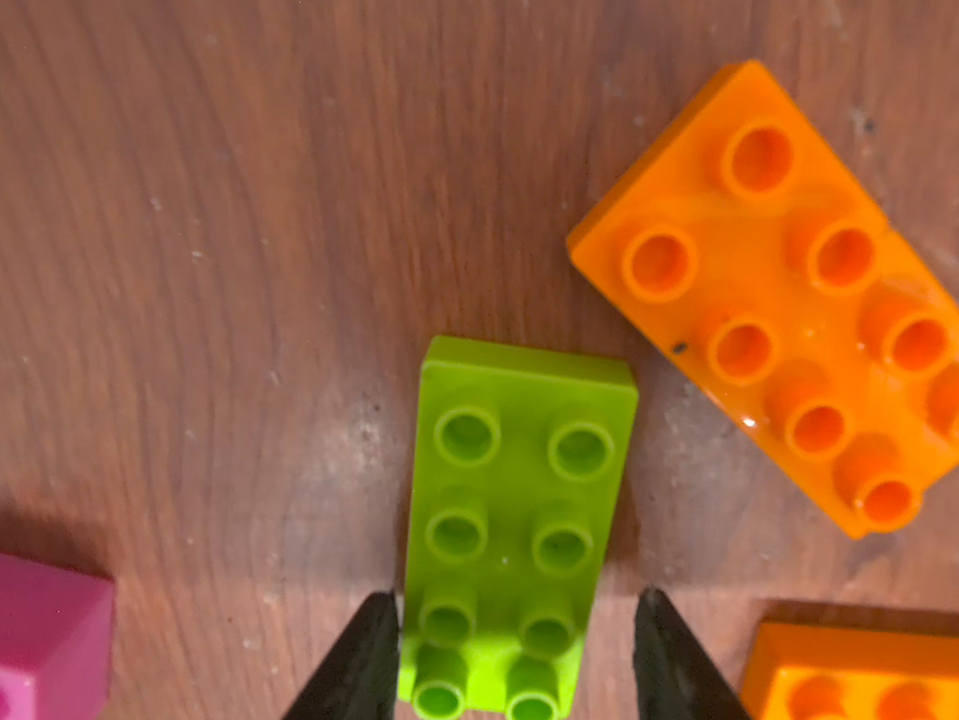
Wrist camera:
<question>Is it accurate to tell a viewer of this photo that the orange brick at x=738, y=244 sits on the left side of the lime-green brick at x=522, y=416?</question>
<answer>no</answer>
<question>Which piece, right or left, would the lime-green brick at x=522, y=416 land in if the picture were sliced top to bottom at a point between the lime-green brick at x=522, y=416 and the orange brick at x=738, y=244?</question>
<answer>left</answer>
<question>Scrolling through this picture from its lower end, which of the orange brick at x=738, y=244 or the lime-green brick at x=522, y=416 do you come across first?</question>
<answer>the lime-green brick</answer>
